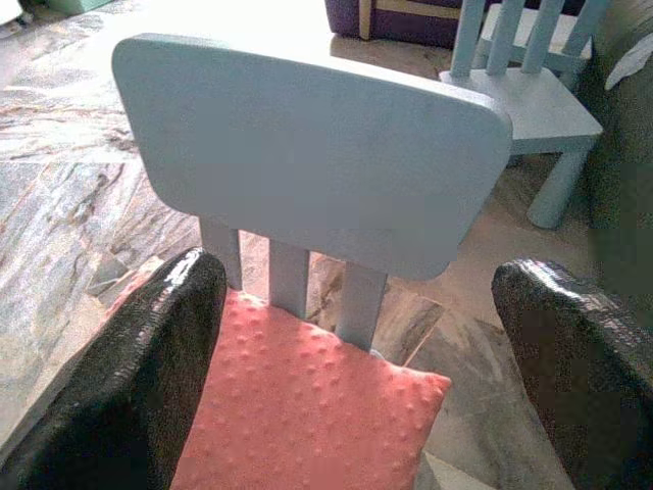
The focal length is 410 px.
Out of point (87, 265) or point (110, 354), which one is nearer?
point (110, 354)

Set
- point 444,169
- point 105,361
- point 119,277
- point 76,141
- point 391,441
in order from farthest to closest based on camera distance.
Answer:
point 76,141 > point 119,277 > point 391,441 > point 444,169 > point 105,361

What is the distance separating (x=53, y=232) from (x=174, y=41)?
94.1 cm

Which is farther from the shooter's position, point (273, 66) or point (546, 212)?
point (546, 212)

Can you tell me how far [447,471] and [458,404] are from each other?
4.80 inches

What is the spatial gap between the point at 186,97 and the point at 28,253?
918 mm

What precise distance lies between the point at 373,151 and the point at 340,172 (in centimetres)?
3.7

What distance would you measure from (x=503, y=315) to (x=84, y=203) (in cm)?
126.3

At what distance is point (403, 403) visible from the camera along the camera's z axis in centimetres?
41.7

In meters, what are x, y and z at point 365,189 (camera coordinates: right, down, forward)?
(0.035, -0.043, 0.362)

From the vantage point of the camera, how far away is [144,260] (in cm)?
101.1

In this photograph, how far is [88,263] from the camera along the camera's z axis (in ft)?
3.301

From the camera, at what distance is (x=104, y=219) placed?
1.100 meters

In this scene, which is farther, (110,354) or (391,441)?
(391,441)

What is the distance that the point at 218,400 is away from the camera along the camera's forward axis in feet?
1.345

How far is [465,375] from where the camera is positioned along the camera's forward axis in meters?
0.828

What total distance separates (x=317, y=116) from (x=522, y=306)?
0.278 m

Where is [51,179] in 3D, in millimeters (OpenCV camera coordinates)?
(-803, -172, 1210)

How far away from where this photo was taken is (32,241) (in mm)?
1058

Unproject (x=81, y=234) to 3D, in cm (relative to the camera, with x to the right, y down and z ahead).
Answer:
(-63.3, -1.0, 107.0)

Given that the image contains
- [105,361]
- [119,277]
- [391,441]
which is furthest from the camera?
[119,277]

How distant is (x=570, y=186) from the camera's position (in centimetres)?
96.4

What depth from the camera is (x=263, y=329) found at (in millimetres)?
466
